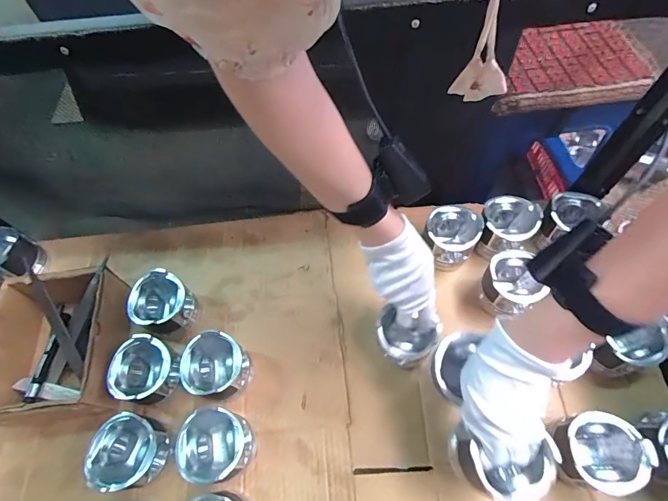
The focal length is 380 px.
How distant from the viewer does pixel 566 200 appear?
613mm

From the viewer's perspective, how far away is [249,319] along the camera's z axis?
0.610m

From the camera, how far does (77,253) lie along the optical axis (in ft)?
2.212

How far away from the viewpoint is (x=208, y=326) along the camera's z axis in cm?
60.5

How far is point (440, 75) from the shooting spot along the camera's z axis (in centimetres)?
52.3

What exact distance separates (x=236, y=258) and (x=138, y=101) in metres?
0.847

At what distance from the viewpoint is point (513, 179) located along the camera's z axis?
1.095 m

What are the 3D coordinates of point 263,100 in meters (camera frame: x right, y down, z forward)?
(-0.057, -0.121, 0.309)

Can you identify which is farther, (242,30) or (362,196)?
(362,196)

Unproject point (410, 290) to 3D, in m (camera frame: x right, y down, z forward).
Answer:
(0.093, 0.048, 0.467)

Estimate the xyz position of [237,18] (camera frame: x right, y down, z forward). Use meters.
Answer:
(-0.056, -0.134, 0.221)

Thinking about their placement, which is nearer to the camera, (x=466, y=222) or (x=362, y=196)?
(x=362, y=196)

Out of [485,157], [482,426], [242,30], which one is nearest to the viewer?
[242,30]

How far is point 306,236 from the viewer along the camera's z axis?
0.676 m

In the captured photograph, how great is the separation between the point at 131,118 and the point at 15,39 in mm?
895

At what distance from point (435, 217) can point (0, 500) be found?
713 millimetres

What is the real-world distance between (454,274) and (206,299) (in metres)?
0.410

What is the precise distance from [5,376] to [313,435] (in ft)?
1.393

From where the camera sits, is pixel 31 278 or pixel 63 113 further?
pixel 63 113

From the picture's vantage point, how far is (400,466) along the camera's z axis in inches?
19.94

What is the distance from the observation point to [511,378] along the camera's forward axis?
351 mm

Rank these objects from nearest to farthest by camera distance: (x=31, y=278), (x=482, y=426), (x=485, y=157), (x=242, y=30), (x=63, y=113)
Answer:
(x=242, y=30), (x=482, y=426), (x=31, y=278), (x=485, y=157), (x=63, y=113)

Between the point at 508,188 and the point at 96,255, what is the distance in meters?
1.033
